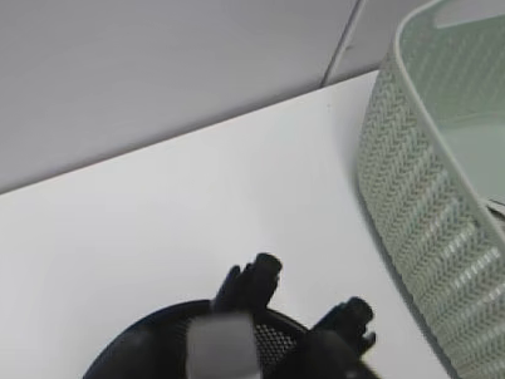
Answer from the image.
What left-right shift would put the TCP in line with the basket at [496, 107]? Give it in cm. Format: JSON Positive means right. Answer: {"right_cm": 15.6}
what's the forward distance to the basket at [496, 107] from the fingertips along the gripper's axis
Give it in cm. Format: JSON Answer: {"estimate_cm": 25.2}
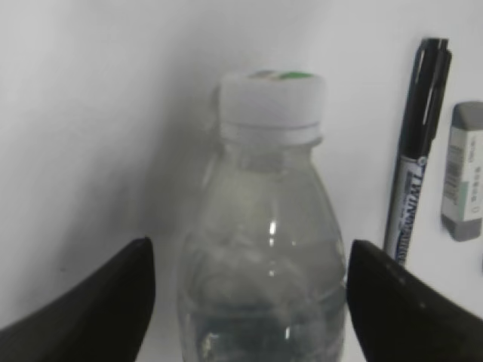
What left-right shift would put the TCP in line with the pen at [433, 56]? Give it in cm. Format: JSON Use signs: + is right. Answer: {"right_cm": 7.2}
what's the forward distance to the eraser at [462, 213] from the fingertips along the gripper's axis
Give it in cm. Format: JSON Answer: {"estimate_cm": 5.3}
